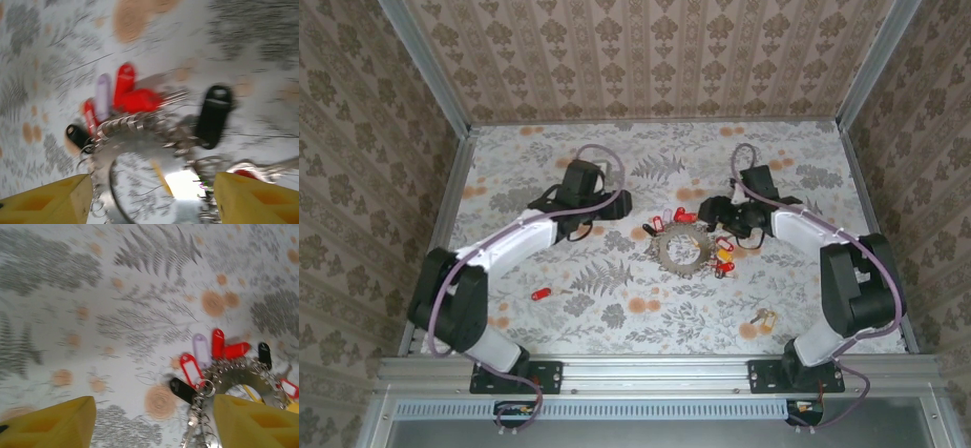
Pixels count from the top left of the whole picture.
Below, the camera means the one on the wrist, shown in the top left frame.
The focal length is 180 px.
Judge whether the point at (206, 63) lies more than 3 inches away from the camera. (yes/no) yes
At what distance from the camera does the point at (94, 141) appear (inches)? roughly 8.6 inches
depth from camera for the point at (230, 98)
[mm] roughly 128 millimeters
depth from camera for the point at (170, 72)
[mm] roughly 154 millimeters
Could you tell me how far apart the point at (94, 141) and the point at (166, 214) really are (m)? roughly 0.113 meters
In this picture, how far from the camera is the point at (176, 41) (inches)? roughly 5.8 inches
